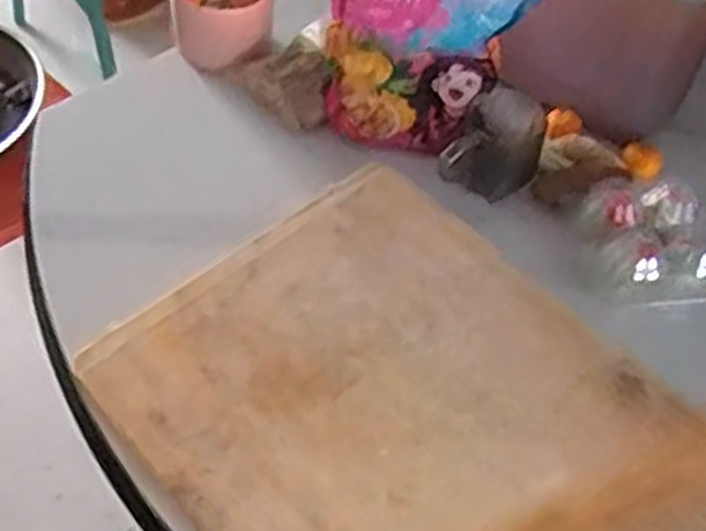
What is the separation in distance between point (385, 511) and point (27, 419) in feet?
2.95

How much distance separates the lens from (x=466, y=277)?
29.44 inches

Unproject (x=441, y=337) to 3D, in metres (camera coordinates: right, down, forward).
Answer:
(0.070, 0.056, 0.715)

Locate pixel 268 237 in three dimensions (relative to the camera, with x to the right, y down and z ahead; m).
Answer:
(-0.070, -0.023, 0.763)

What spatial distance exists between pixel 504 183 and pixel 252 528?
0.38 metres

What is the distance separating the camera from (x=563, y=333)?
71.3 centimetres

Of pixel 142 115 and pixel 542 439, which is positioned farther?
pixel 142 115

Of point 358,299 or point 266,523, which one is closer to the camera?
point 266,523

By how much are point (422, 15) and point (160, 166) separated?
267 millimetres

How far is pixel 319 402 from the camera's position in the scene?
674mm

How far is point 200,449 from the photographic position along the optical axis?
0.64 metres

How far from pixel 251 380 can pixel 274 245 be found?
0.13 meters

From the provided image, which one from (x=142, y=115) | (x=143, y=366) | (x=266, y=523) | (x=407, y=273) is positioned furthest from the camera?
(x=142, y=115)

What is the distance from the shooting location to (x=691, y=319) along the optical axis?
776 millimetres

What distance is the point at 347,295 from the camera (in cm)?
73.4

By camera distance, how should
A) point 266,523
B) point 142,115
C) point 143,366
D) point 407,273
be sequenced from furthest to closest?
point 142,115, point 407,273, point 143,366, point 266,523

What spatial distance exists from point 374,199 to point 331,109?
0.12m

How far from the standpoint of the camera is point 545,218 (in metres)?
0.82

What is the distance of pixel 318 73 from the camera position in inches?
34.05

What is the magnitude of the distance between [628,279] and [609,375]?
0.281 feet

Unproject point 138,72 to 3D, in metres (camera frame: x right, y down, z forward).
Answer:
(-0.212, -0.191, 0.899)

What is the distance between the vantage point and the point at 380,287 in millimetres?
743

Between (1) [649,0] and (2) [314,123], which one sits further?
(2) [314,123]
